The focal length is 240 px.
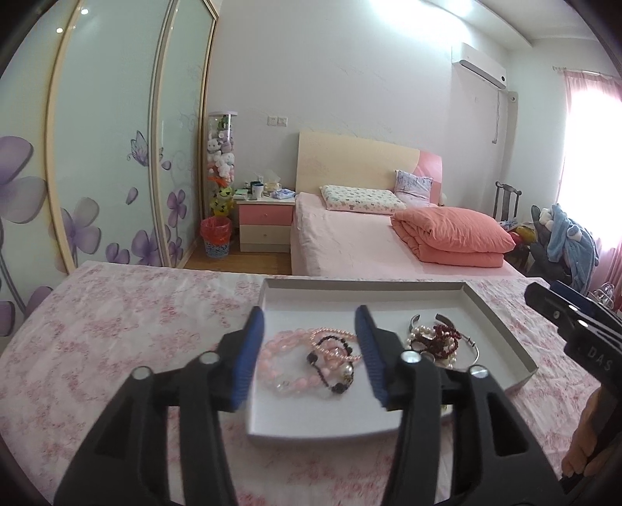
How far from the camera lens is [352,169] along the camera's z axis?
2051 millimetres

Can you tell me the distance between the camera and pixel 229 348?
0.081 meters

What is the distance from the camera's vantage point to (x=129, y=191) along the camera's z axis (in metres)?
0.936

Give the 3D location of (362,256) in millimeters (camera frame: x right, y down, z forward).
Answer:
(256, 13, 1166)

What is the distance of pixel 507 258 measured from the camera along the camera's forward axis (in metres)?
1.813

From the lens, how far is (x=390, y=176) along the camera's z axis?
82.96 inches

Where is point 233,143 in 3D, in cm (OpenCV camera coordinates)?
(-64.0, -92.5, 177.0)

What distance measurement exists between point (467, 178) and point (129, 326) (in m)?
3.090

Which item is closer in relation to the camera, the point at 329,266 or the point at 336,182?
the point at 329,266

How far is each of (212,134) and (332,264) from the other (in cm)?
150.5

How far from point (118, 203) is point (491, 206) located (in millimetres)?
3763

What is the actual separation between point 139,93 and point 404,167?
7.281 ft

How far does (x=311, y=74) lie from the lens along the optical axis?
1.695 meters

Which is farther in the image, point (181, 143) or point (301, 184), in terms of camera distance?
point (301, 184)

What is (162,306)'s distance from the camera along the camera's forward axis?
0.278 metres

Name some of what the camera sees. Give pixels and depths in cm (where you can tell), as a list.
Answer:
- dark bead bracelet (331, 366)
- white tray (271, 424): 16.3 cm
- flowery cloth (116, 330): 21.8 cm

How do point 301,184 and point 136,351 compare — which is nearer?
point 136,351

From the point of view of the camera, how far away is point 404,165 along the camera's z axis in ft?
6.816
